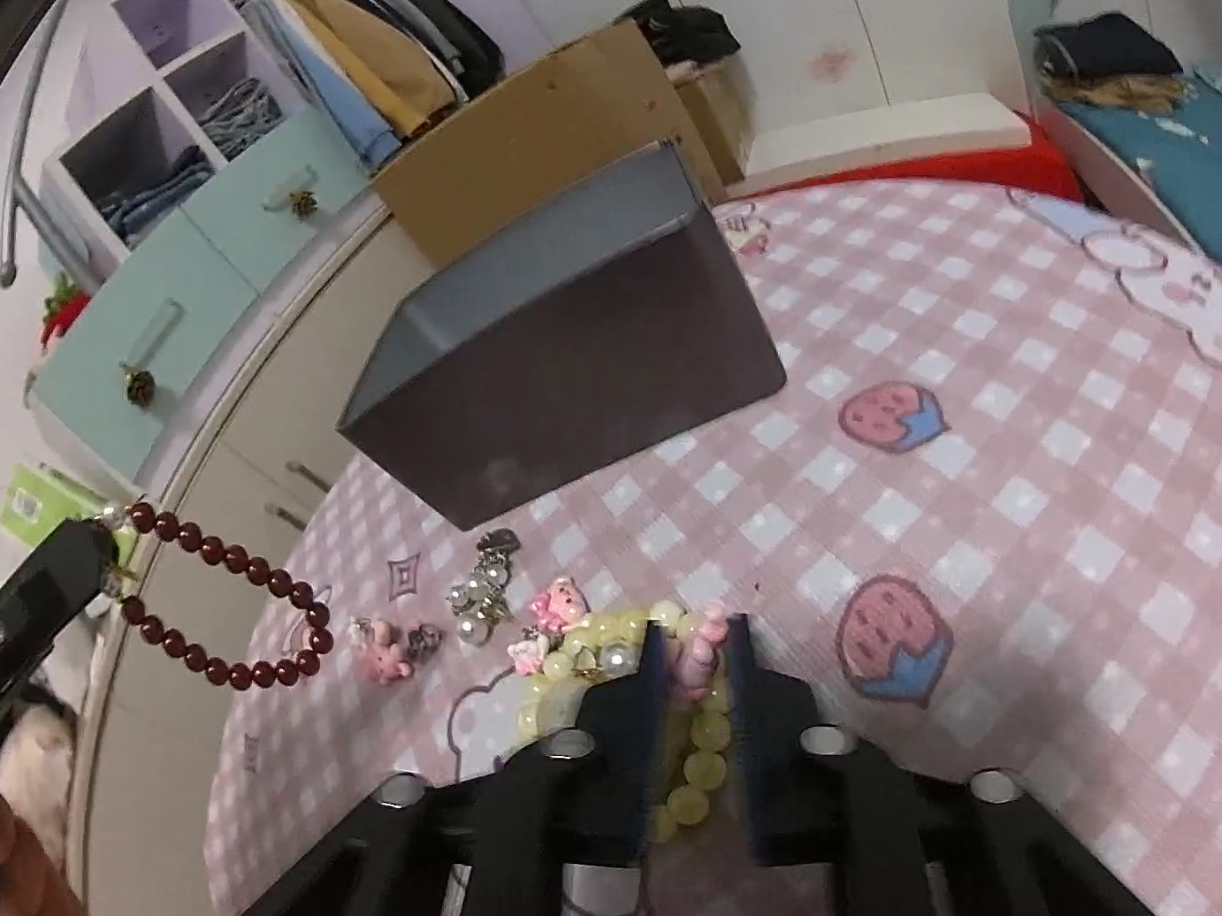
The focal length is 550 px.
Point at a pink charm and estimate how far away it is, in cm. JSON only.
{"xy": [557, 608], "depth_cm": 15.4}
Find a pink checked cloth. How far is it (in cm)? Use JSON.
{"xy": [1126, 513], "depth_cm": 10.3}
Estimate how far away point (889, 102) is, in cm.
102.3
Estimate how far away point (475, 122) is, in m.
0.590
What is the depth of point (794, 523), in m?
0.145
